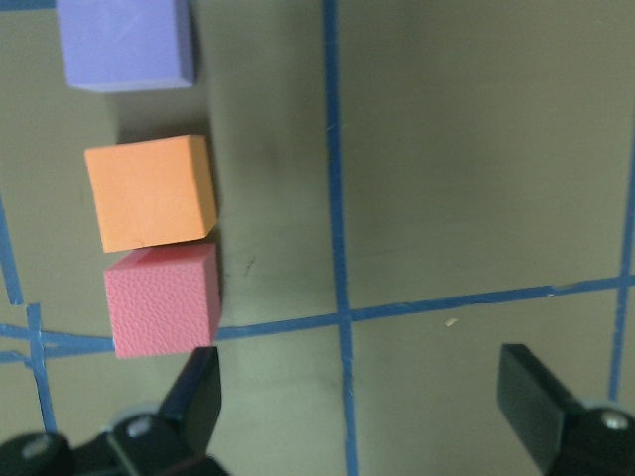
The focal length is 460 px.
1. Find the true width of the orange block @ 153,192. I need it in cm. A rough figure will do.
7
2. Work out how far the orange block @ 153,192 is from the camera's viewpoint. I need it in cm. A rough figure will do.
27
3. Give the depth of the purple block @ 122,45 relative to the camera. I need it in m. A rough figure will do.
0.25
